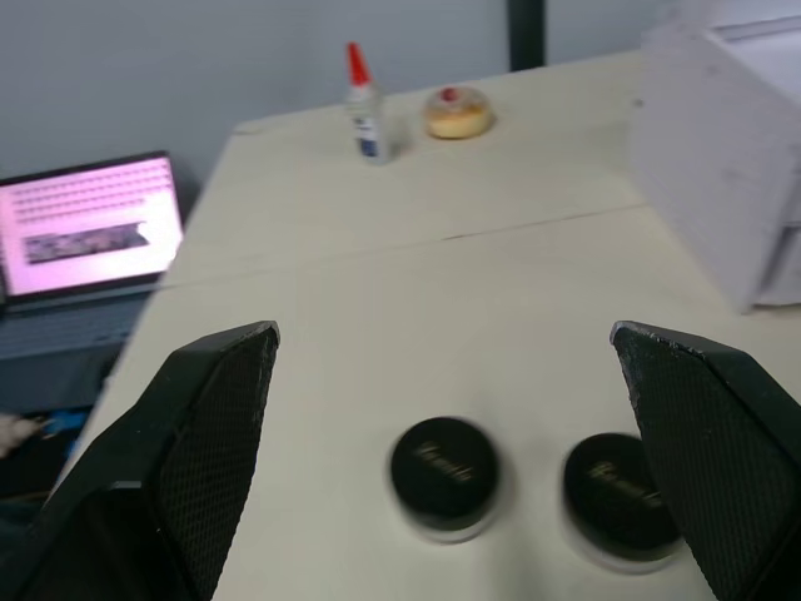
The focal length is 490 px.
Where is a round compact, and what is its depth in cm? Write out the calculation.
Location: (443, 462)
Edges: (420, 424), (476, 534)
Apparent size = √((476 − 420)² + (534 − 424)²) = 123 px
Actual size ≈ 5.4 cm
Distance from the camera = focal length × actual size / apparent size = 490 × 5.4 / 123 = 21.5 cm
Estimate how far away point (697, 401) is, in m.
0.073
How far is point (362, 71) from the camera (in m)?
0.477
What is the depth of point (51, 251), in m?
0.736
